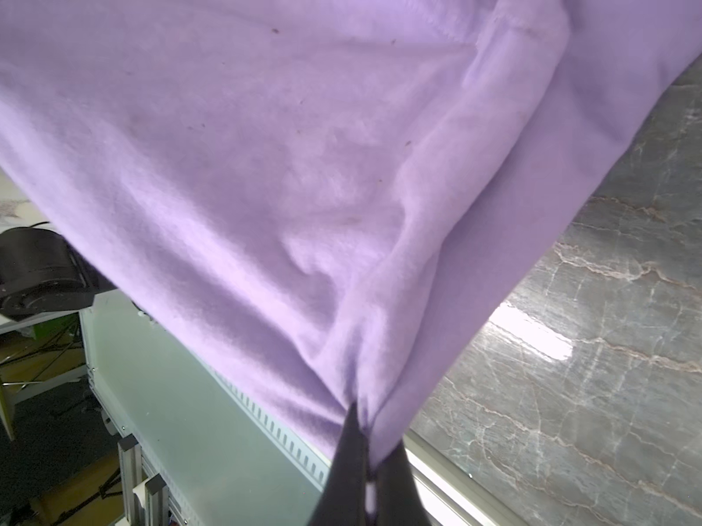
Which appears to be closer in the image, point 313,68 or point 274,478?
point 313,68

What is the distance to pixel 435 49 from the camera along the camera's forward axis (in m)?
0.116

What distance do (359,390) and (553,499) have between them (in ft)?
0.647

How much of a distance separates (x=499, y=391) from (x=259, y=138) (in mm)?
197

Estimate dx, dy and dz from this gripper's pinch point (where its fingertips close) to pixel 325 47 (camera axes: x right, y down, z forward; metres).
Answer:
(-0.017, -0.132, 0.025)

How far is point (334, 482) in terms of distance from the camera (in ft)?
0.218

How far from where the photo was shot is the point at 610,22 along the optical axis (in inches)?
4.42

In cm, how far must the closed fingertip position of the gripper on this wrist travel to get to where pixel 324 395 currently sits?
1.7

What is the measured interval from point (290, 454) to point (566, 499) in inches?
10.48

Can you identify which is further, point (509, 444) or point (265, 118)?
point (509, 444)

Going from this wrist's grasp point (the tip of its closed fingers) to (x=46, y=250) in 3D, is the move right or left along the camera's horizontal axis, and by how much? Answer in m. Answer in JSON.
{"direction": "left", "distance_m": 0.359}

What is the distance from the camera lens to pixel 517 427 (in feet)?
0.622

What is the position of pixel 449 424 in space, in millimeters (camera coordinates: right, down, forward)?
(74, 112, 219)

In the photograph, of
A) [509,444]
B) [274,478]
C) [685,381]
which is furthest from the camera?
[274,478]

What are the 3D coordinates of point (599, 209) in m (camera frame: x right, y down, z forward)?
(0.125, -0.025, 0.141)

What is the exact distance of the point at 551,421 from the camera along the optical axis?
17.7cm

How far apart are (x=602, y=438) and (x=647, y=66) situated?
178mm

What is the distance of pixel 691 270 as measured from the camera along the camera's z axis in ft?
0.416

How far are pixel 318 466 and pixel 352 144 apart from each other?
0.316 m

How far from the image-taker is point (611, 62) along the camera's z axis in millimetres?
115

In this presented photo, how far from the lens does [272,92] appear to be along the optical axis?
118 mm

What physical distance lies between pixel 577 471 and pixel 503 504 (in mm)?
59

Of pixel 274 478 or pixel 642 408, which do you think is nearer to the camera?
pixel 642 408

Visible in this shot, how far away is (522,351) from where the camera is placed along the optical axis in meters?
0.177

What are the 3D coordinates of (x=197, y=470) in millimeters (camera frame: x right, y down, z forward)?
(-249, 316, 509)

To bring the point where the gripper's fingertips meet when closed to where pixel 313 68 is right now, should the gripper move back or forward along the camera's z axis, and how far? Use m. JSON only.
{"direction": "forward", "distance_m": 0.024}

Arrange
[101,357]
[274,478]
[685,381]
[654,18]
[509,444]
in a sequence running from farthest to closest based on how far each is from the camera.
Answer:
[101,357] → [274,478] → [509,444] → [685,381] → [654,18]
